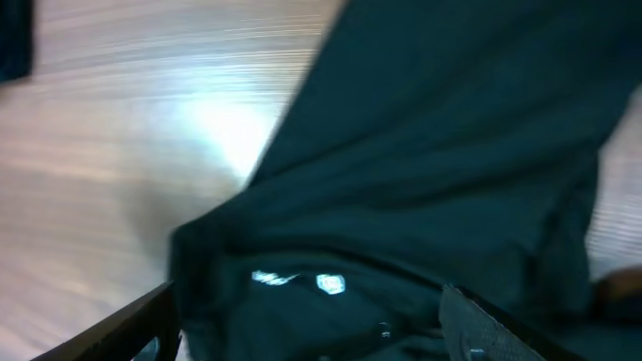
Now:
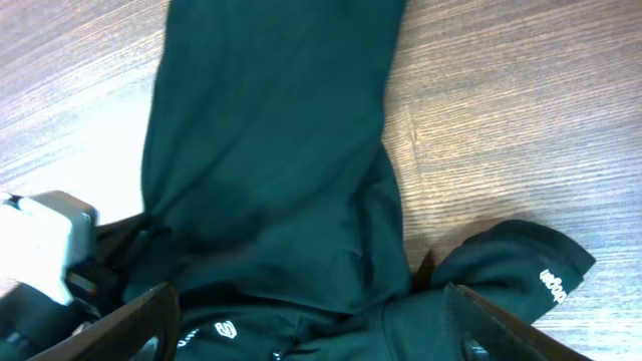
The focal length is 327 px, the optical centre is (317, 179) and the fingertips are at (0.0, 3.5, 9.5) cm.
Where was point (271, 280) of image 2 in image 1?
[411, 251]
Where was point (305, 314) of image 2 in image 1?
[436, 297]
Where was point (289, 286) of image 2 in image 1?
[429, 261]
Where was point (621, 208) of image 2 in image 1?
out of view
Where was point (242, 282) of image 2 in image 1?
[375, 244]
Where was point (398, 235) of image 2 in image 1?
[582, 248]
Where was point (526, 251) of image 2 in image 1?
out of view
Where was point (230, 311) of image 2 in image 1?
[348, 268]
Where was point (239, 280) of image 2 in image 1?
[373, 242]
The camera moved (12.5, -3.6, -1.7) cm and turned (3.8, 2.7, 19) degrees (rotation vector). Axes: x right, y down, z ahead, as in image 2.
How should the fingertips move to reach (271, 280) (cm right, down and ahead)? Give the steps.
Match in image 1: (411, 251)
Lens distortion: small
Without the rotation = (411, 251) rotated by (-3.8, -2.7, -19) degrees = (418, 240)
Parallax in x = 418 − 271 = 147 px
Pixels from centre = 418 − 317 = 101 px
Depth = (focal length × move right − pixels from centre × move ahead) ÷ parallax = (327 × 12.5 − 101 × (-1.7)) ÷ 147 = (4087.5 − (-171.7)) ÷ 147 = 4259.2 ÷ 147 = 29.0 cm
Right of the camera = (x − centre x) × depth ÷ focal length = (271 − 317) × 29.0 ÷ 327 = -4.1 cm
Down from the camera = (y − centre y) × depth ÷ focal length = (280 − 179) × 29.0 ÷ 327 = 9.0 cm
Offset = (right, down, depth) − fingertips = (-4.1, 9.0, 29.0) − (0.0, 3.5, 9.5) = (-4.1, 5.5, 19.5) cm
Would closing now pinch that exact spot? no
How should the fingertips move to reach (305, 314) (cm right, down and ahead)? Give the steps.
Match in image 1: (436, 297)
Lens distortion: small
Without the rotation = (436, 297) rotated by (-3.8, -2.7, -19) degrees = (457, 276)
Parallax in x = 457 − 305 = 152 px
Pixels from centre = 457 − 317 = 140 px
Depth = (focal length × move right − pixels from centre × move ahead) ÷ parallax = (327 × 12.5 − 140 × (-1.7)) ÷ 152 = (4087.5 − (-238)) ÷ 152 = 4325.5 ÷ 152 = 28.5 cm
Right of the camera = (x − centre x) × depth ÷ focal length = (305 − 317) × 28.5 ÷ 327 = -1.0 cm
Down from the camera = (y − centre y) × depth ÷ focal length = (314 − 179) × 28.5 ÷ 327 = 11.8 cm
Offset = (right, down, depth) − fingertips = (-1.0, 11.8, 28.5) − (0.0, 3.5, 9.5) = (-1.0, 8.3, 19.0) cm
Would closing now pinch that exact spot? no
